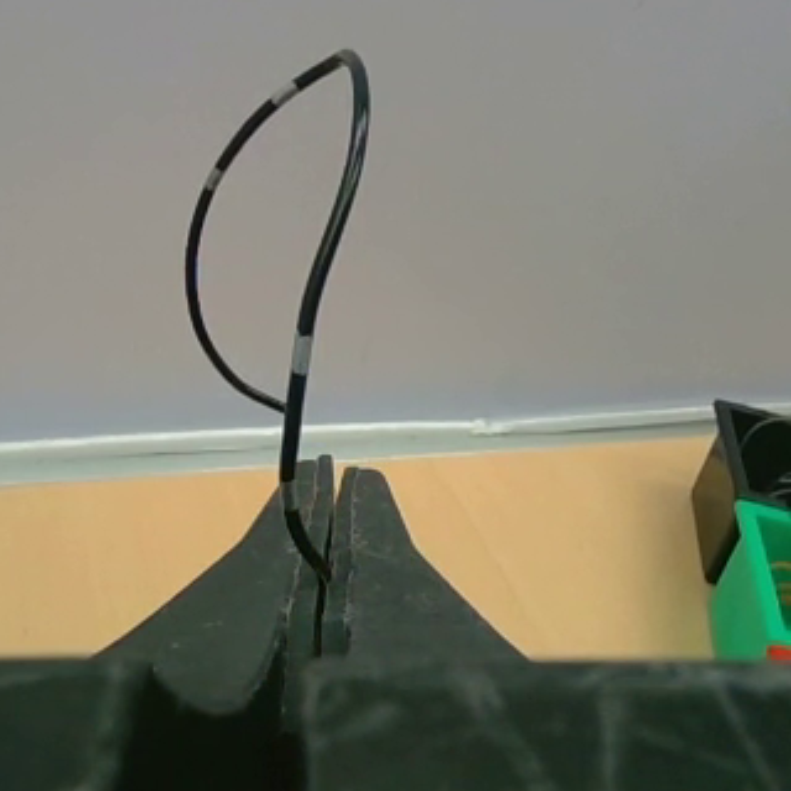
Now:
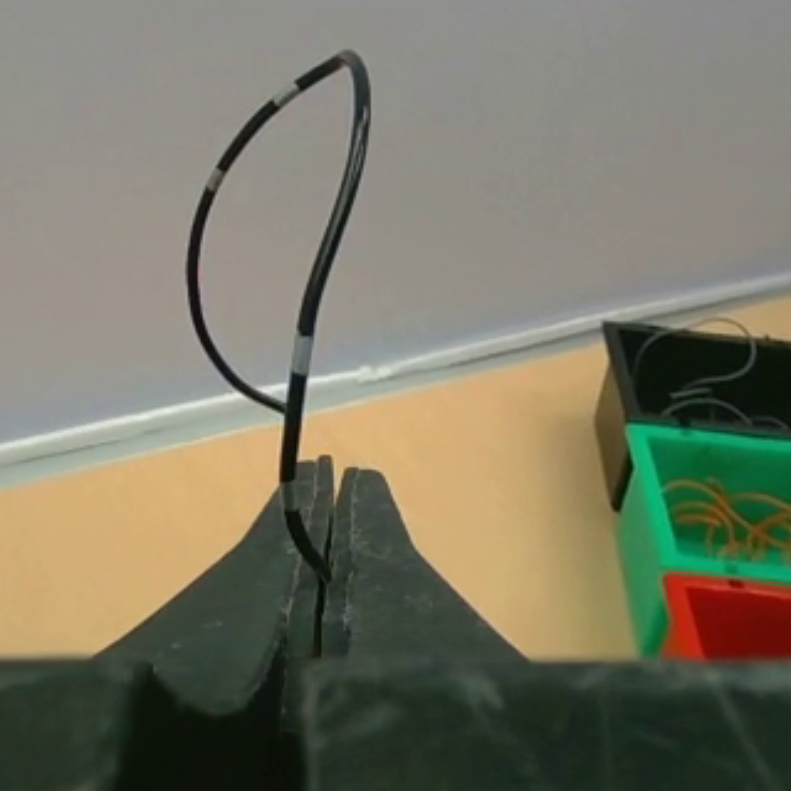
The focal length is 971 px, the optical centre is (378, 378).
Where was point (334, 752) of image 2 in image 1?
on the gripper
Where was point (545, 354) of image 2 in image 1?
[648, 429]
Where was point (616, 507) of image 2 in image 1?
[712, 580]
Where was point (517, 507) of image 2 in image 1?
[615, 570]
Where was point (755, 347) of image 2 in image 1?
out of view
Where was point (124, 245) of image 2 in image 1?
[278, 275]
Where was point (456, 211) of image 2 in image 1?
[583, 281]
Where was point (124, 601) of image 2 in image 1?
hidden
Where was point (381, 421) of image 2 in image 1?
[489, 471]
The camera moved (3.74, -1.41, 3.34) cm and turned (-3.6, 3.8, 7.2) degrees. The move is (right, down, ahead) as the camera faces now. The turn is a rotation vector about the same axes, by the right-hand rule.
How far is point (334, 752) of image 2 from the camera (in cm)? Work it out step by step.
In image 1: it moves with the camera, so can't triangulate
Depth ≈ 3.3 cm
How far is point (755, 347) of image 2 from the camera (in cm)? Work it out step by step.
In image 1: out of view, so can't triangulate
Depth ≈ 67.1 cm
